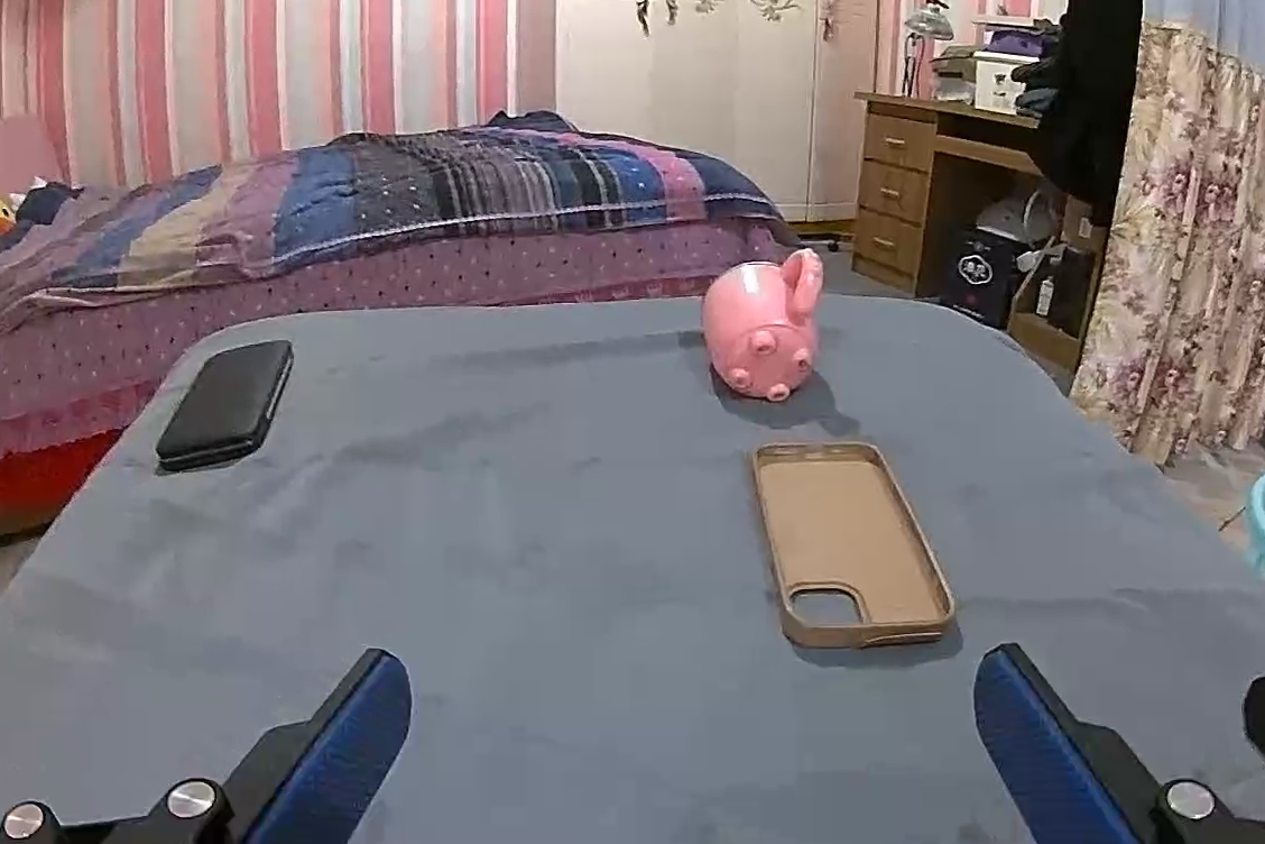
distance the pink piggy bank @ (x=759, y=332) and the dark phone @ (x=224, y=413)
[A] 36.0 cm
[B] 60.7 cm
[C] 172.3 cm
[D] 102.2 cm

A

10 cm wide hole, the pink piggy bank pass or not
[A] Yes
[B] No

A

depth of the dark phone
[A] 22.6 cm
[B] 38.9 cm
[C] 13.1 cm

B

